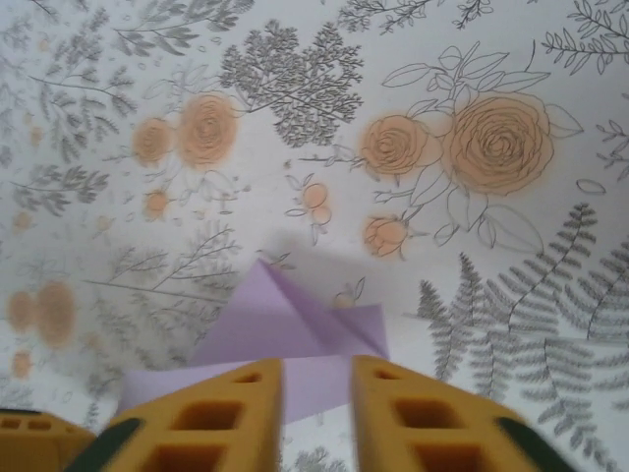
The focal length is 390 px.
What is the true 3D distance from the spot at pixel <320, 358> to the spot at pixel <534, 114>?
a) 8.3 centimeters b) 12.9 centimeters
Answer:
b) 12.9 centimeters
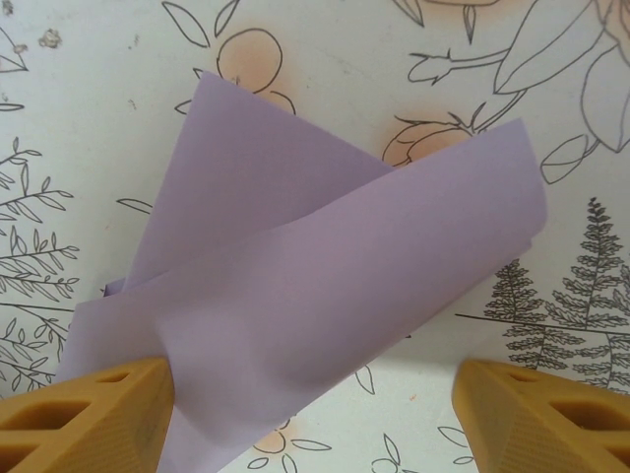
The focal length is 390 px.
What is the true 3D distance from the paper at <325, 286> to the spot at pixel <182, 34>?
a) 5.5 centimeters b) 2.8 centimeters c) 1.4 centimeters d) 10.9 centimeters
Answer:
a) 5.5 centimeters
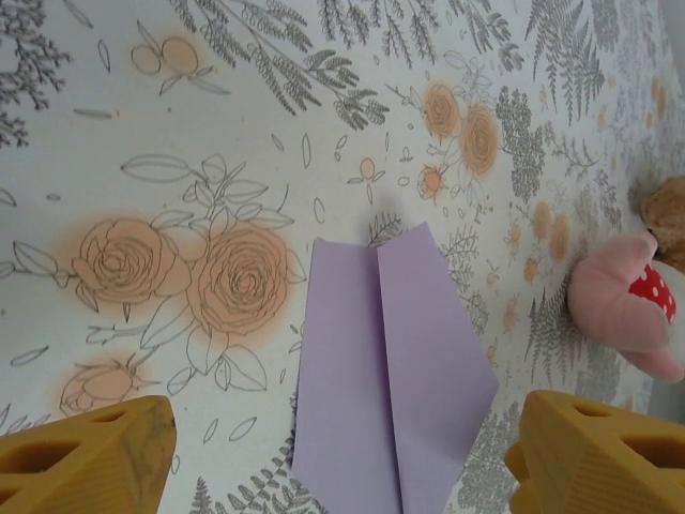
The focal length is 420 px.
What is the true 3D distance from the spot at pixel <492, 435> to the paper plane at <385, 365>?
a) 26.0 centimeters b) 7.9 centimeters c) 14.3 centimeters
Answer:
c) 14.3 centimeters
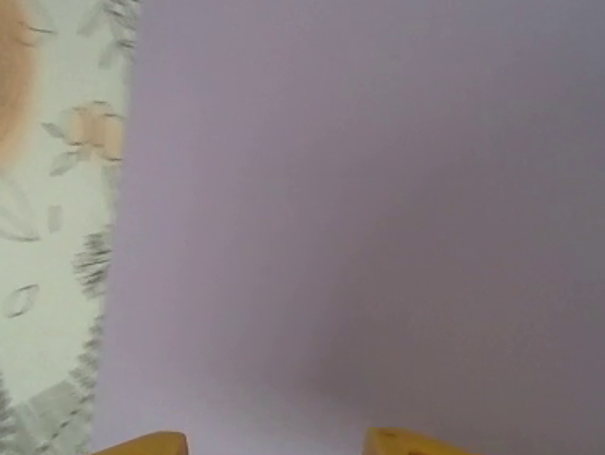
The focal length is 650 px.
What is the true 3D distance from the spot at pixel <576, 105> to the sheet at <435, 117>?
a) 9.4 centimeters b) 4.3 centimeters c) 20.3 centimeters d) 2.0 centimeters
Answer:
d) 2.0 centimeters
